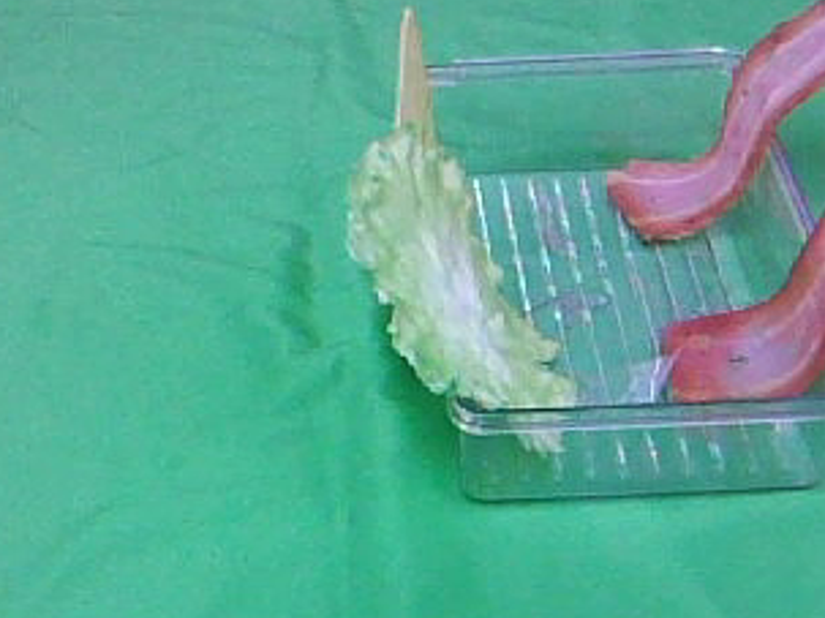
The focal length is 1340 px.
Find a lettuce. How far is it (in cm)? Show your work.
Location: (445, 298)
Edges: (368, 148), (507, 407)
Size in pixels = sqrt((507 - 368)^2 + (407 - 148)^2) = 294 px
True size: about 9.5 cm
Distance = focal length * true size / size in pixels = 1340 * 9.5 / 294 = 43.3 cm
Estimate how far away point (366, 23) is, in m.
0.641
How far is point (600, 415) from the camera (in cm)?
41.4
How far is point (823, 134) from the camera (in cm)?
57.9
